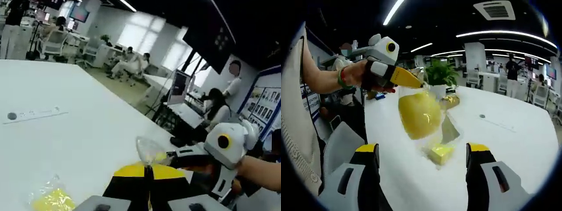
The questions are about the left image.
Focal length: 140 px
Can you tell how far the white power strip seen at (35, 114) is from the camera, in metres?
About 0.417 metres.
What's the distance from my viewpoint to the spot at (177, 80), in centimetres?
About 91.8 centimetres.
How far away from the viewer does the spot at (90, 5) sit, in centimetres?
About 498.1 centimetres.
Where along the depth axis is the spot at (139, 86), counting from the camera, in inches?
About 178.6 inches.
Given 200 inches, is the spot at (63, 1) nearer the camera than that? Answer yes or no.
Yes.
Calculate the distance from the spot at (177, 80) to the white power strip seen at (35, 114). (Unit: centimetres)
About 85.0 centimetres.
